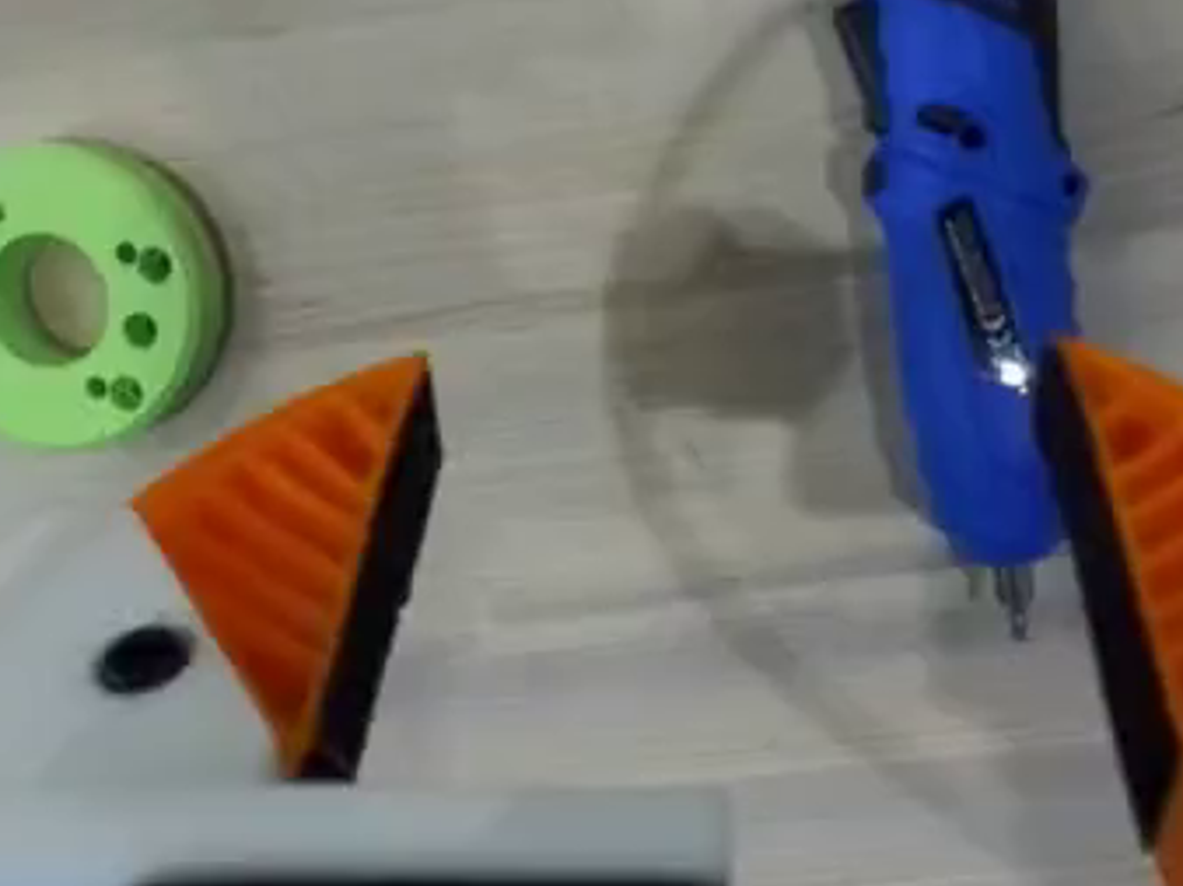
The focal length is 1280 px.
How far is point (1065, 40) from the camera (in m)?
0.349
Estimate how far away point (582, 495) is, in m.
0.380
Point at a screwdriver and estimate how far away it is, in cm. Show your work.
Pixel: (957, 47)
Opposite edges: (873, 212), (1084, 180)
Size in the image = sqrt((1084 - 873)^2 + (212 - 180)^2) = 213 px
True size ≈ 5.5 cm
Depth = focal length * true size / size in the image = 1280 * 5.5 / 213 = 33.1 cm
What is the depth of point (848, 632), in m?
0.378
